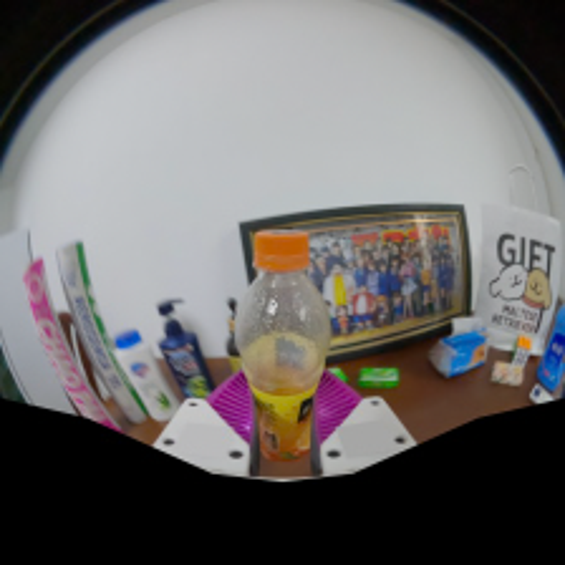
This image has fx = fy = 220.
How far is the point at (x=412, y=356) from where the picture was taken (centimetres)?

It's 44.8 cm away.

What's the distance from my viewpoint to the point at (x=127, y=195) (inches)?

Close to 19.5 in.

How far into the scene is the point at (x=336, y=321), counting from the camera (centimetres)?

49.2 cm from the camera.

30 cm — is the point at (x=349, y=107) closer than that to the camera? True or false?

False.

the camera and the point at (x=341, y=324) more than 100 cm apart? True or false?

False.

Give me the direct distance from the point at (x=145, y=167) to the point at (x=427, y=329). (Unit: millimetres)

Roughly 904 mm.

